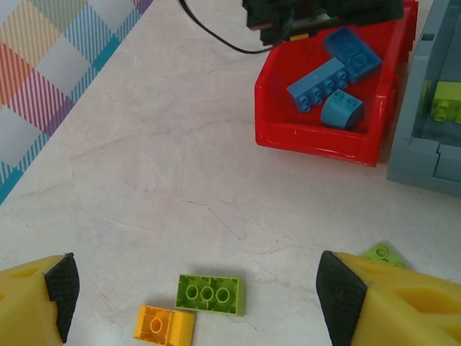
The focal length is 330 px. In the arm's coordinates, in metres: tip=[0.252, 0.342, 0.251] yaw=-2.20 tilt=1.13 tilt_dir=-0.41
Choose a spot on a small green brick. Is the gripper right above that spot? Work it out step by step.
Small green brick: pixel (200, 292)
Going straight down, the gripper lands at: (318, 340)
Error right in the image ~ -0.100 m
Error up in the image ~ 0.044 m
Image right, in the arm's axes = (cos(yaw), sin(yaw)) = (cos(-2.20), sin(-2.20)) = (-0.589, -0.808)
Image up, in the arm's axes = (-sin(yaw), cos(yaw)) = (0.808, -0.589)
Move = error right * image right + error up * image up = -0.100 * (-0.589, -0.808) + 0.044 * (0.808, -0.589) = (0.094, 0.055) m
New position = tip + move = (0.252, 0.342) + (0.094, 0.055) = (0.346, 0.397) m
Distance to move = sqrt(0.094**2 + 0.055**2) = 0.109 m
Lined up (within 0.02 m)? 0.109 >= 0.02, so no
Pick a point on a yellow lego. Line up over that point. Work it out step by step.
Yellow lego: pixel (165, 327)
Going straight down, the gripper lands at: (318, 340)
Error right in the image ~ -0.138 m
Error up in the image ~ 0.016 m
Image right, in the arm's axes = (cos(yaw), sin(yaw)) = (cos(-2.20), sin(-2.20)) = (-0.589, -0.808)
Image up, in the arm's axes = (-sin(yaw), cos(yaw)) = (0.808, -0.589)
Move = error right * image right + error up * image up = -0.138 * (-0.589, -0.808) + 0.016 * (0.808, -0.589) = (0.094, 0.102) m
New position = tip + move = (0.252, 0.342) + (0.094, 0.102) = (0.346, 0.444) m
Distance to move = sqrt(0.094**2 + 0.102**2) = 0.139 m
Lined up before moving (within 0.02 m)? 0.139 >= 0.02, so no
